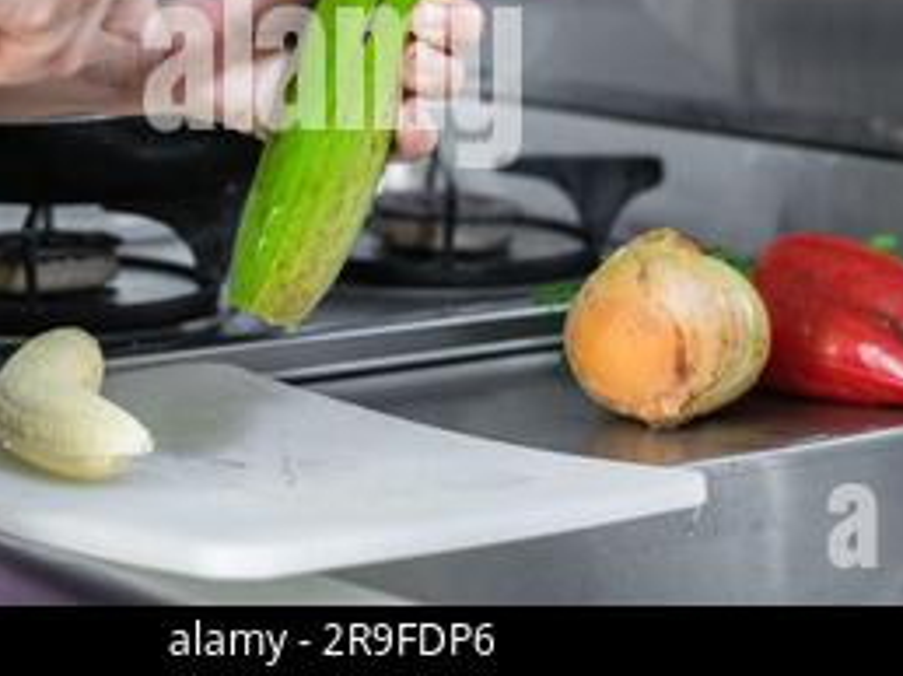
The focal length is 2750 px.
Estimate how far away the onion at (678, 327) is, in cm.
121.3
